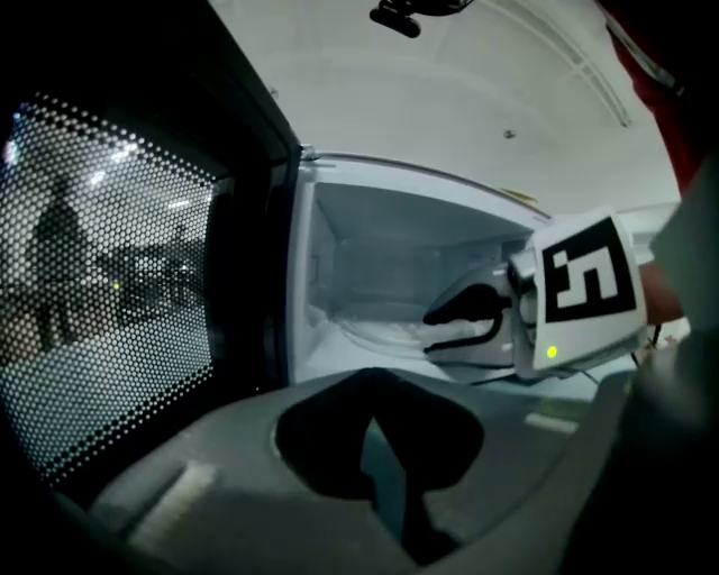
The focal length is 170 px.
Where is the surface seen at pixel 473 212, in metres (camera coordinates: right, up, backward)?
(0.122, 0.081, -0.166)

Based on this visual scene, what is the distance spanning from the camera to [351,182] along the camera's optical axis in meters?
0.14

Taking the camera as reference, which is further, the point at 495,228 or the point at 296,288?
the point at 495,228

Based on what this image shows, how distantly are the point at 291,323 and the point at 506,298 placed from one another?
0.20 metres

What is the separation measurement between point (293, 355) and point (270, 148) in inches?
6.54

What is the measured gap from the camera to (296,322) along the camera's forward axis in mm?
145

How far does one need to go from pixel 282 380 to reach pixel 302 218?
144 millimetres

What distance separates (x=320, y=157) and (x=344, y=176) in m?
0.03

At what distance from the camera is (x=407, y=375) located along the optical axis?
0.09 m

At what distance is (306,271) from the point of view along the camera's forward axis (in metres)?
0.14

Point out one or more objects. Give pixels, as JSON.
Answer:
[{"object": "door", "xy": [112, 292]}]

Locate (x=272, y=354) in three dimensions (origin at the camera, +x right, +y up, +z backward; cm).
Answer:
(-7.3, -5.5, -11.9)

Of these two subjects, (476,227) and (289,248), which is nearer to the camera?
(289,248)

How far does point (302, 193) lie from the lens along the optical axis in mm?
135

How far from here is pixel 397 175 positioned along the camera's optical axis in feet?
0.48

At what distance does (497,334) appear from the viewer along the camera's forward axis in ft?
0.42

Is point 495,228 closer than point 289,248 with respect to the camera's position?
No

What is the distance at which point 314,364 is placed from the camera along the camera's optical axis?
6.40 inches
